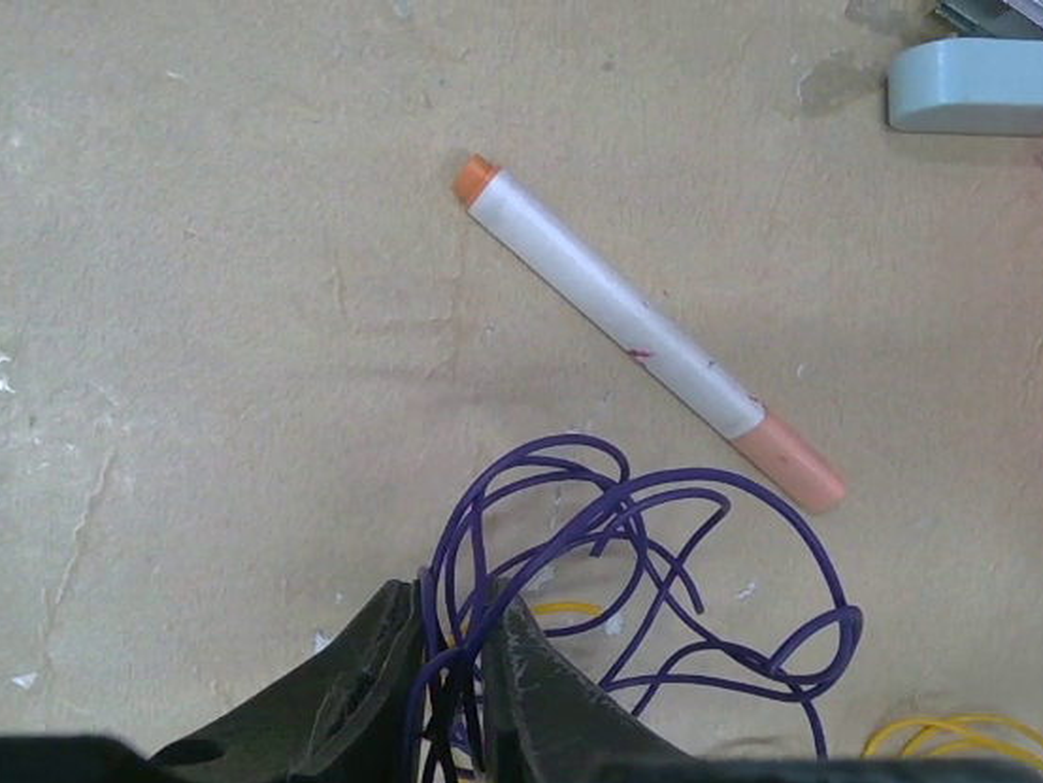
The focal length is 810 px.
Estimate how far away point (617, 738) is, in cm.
7.7
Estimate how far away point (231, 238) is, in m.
0.182
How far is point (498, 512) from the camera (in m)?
0.196
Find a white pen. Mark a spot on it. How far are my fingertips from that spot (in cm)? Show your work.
Where the fingertips would meet: pixel (452, 598), depth ≈ 14.8 cm
White pen: pixel (623, 312), depth ≈ 19.0 cm
Forward = object depth − fingertip depth = 19.0 − 14.8 = 4.2 cm
Right of the fingertips ≈ 3.8 cm
Down from the fingertips ≈ -6.0 cm
Straight-line distance = √(forward² + right² + down²) = √(4.2² + 3.8² + (-6.0)²) = 8.3 cm
